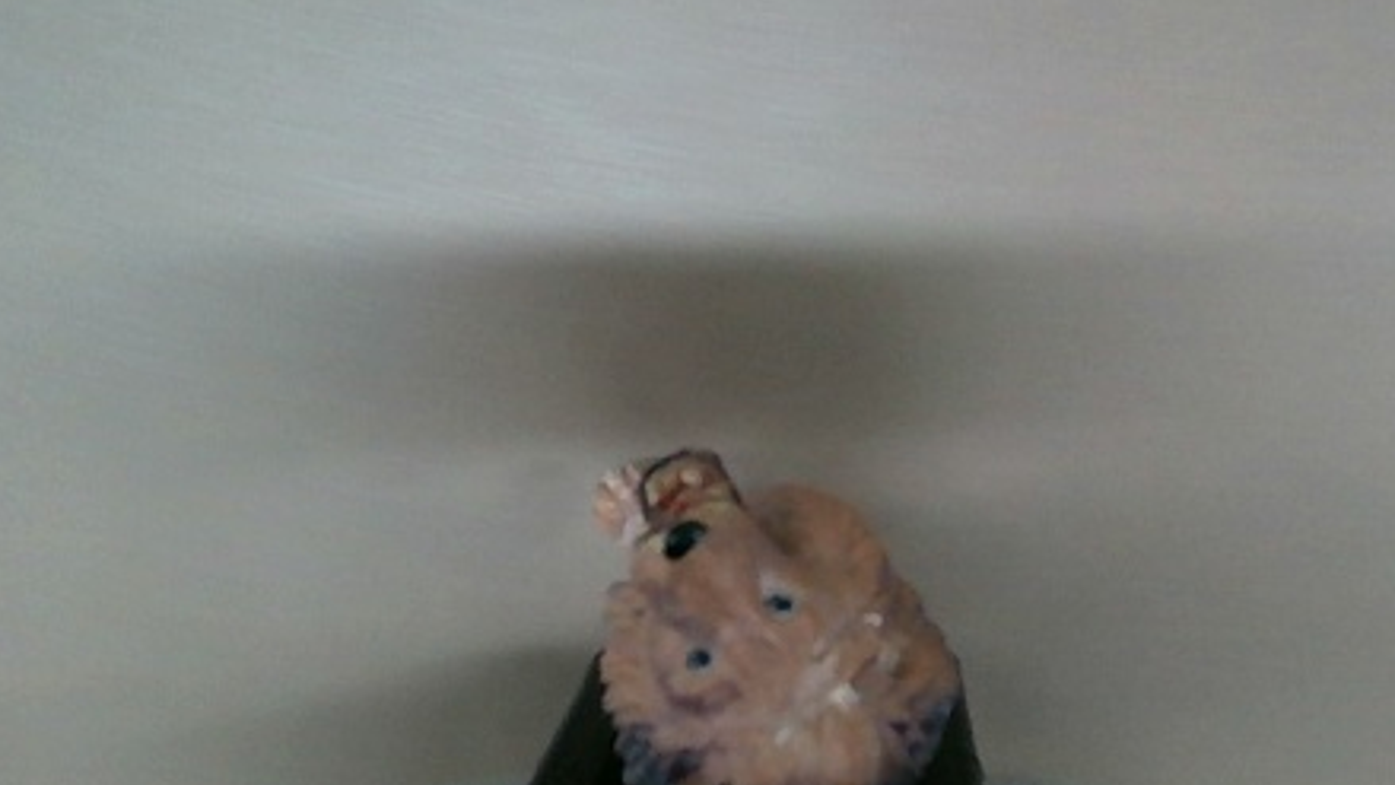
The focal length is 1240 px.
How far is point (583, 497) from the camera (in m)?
0.182
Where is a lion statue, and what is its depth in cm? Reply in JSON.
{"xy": [770, 668], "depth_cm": 12.2}
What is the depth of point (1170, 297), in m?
0.193
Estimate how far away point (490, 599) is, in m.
0.181
